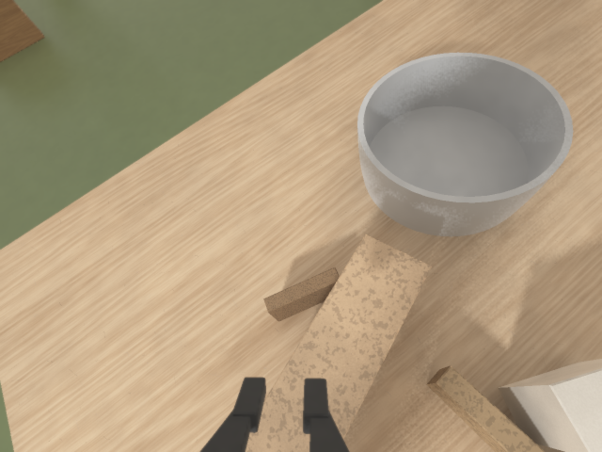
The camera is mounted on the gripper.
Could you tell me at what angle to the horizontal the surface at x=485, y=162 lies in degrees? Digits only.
0
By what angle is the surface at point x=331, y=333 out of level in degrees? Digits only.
0
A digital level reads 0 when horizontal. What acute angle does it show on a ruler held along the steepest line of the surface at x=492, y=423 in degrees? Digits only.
0
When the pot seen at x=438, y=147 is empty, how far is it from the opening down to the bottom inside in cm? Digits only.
5
